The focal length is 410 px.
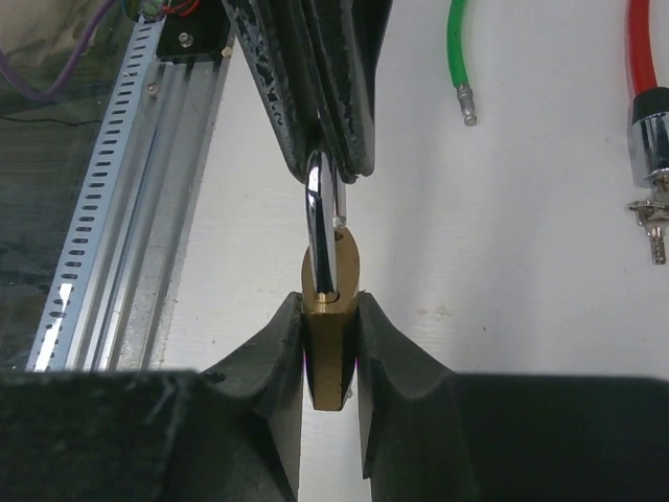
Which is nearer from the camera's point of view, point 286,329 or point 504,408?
point 504,408

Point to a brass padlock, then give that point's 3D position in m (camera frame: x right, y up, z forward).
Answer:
(330, 356), at (-0.001, -0.028, 0.113)

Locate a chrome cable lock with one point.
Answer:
(650, 146)

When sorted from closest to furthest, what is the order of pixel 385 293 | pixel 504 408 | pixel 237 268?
pixel 504 408 → pixel 385 293 → pixel 237 268

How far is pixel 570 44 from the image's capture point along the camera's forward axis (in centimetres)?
30.0

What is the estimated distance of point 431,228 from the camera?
28.5 cm

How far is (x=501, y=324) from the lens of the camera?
0.843 ft

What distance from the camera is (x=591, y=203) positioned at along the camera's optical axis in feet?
0.869

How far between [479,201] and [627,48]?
0.152m

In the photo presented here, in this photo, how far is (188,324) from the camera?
0.308m

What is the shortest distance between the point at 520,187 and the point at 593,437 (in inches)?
10.85

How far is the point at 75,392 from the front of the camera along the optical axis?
0.110ft

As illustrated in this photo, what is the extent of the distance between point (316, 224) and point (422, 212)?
0.669ft

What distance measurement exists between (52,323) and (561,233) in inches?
15.78

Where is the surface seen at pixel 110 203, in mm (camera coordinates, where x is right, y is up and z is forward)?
(-202, 45, 362)

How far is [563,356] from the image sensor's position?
24.4 cm

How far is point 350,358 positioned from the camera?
119mm

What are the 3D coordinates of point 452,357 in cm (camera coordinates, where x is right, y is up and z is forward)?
(7.4, -6.6, 25.8)

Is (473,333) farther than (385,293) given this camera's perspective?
No
